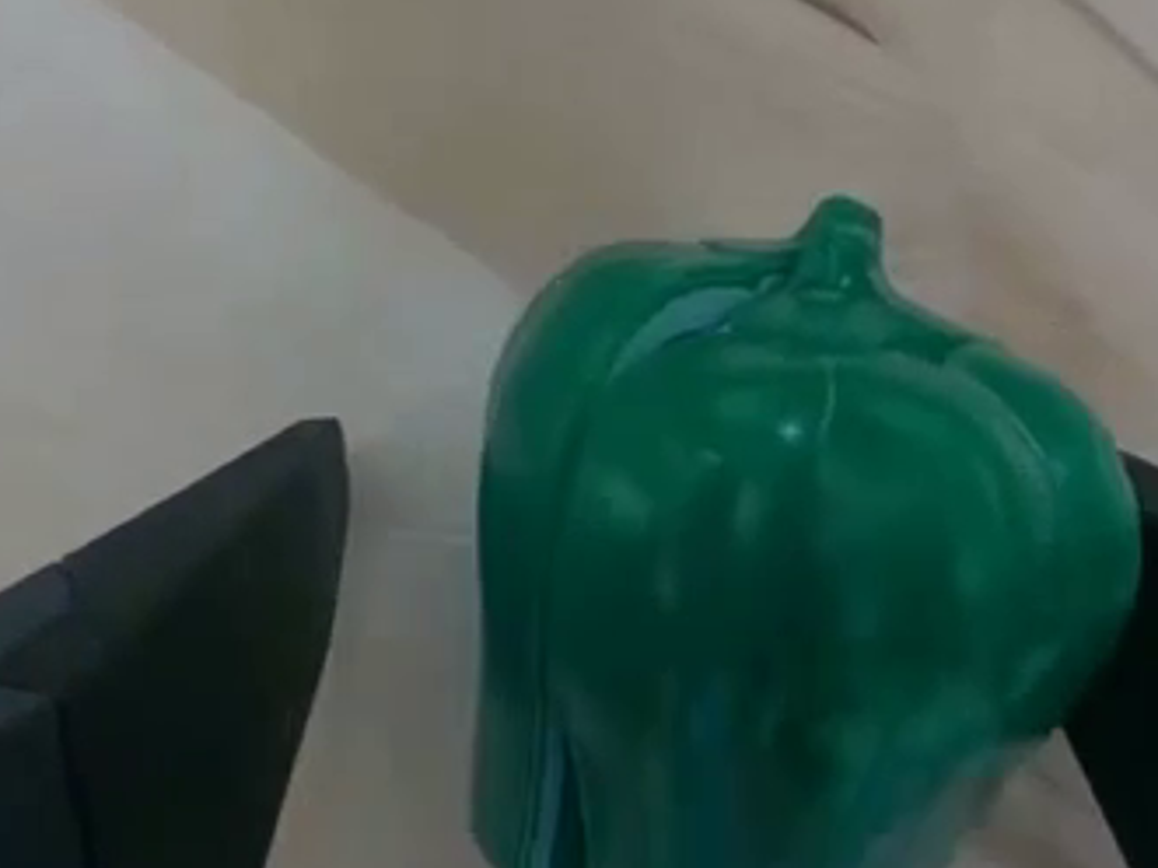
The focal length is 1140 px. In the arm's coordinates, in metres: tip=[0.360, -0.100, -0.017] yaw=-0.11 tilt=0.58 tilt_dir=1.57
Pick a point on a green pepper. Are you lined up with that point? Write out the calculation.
Green pepper: pixel (785, 558)
Going straight down, the gripper lands at: (672, 460)
Error right in the picture ~ 0.007 m
Error up in the picture ~ -0.008 m
Picture right, in the arm's axes = (cos(yaw), sin(yaw)) = (cos(-0.11), sin(-0.11)) = (0.994, -0.110)
Picture up, in the arm's axes = (-sin(yaw), cos(yaw)) = (0.110, 0.994)
Move = error right * picture right + error up * picture up = 0.007 * (0.994, -0.110) + (-0.008) * (0.110, 0.994) = (0.006, -0.009) m
Target = tip + move = (0.360, -0.100) + (0.006, -0.009) = (0.366, -0.109) m
Distance to move = sqrt(0.006**2 + (-0.009)**2) = 0.011 m
Lined up (within 0.02 m)? 0.011 < 0.02, so yes
